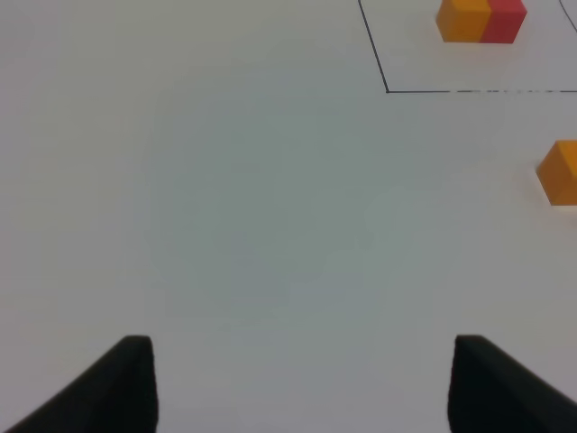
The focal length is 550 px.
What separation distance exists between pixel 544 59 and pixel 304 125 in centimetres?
23.6

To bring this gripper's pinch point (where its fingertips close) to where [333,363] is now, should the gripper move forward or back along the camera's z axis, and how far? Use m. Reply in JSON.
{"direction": "forward", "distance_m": 0.177}

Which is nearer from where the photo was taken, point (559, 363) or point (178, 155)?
point (559, 363)

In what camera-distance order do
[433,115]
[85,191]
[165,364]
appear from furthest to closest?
[433,115] > [85,191] > [165,364]

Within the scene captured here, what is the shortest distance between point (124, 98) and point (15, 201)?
0.376 feet

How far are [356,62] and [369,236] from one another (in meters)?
0.182

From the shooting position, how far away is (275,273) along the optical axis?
13.11 inches

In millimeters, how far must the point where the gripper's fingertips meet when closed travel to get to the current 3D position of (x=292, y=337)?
188

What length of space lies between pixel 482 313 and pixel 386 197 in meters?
0.100

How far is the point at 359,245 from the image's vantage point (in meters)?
0.351

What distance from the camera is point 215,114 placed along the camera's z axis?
41.5 cm

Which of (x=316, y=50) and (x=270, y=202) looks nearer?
(x=270, y=202)

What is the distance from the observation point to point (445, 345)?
1.029 feet

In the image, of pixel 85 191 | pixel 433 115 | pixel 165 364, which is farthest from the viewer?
pixel 433 115

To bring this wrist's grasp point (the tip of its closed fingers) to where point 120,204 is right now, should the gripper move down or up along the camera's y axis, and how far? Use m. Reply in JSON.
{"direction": "up", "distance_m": 0.040}

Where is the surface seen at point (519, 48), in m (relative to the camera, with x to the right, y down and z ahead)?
(0.203, -0.154, 0.497)

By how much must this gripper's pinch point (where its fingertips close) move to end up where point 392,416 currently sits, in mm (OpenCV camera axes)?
(48, 72, 162)

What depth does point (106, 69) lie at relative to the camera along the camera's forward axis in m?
0.434

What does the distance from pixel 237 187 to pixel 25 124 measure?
0.160 m

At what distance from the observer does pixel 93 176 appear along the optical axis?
368mm

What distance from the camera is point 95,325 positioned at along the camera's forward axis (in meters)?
0.303

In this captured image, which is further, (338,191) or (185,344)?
(338,191)

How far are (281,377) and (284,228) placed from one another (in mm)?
99

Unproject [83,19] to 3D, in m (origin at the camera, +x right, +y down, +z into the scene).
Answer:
(-0.178, -0.170, 0.468)

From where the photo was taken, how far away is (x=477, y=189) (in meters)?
0.389

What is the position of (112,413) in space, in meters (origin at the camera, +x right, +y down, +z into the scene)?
(-0.031, 0.033, 0.095)

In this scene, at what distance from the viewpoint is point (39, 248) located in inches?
13.01
